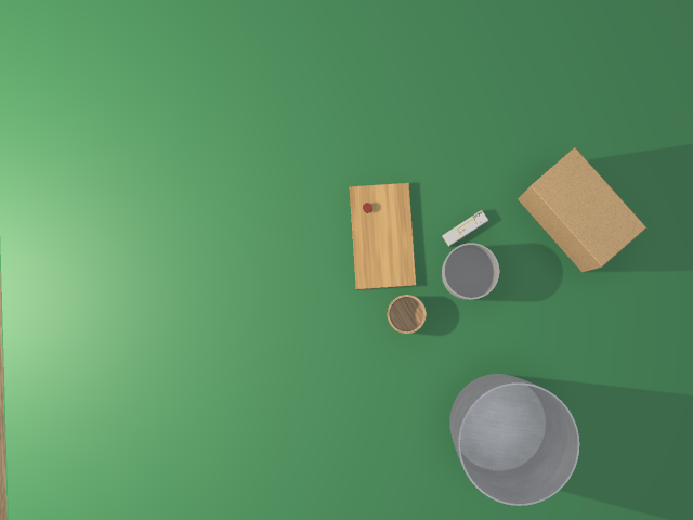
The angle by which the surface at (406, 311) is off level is 0 deg.
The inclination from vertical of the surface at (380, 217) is 90 deg.
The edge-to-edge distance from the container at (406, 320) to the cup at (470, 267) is 31 mm.
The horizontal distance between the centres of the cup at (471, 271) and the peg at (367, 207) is 129 mm.
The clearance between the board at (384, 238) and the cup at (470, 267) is 28 mm.
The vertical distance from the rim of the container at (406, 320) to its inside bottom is 21 mm.
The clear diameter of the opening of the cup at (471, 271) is 55 mm.
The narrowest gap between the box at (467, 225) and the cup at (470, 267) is 7 mm.
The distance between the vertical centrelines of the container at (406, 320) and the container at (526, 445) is 152 mm.
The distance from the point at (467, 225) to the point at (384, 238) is 90 mm.
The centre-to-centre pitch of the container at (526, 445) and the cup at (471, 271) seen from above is 163 mm.
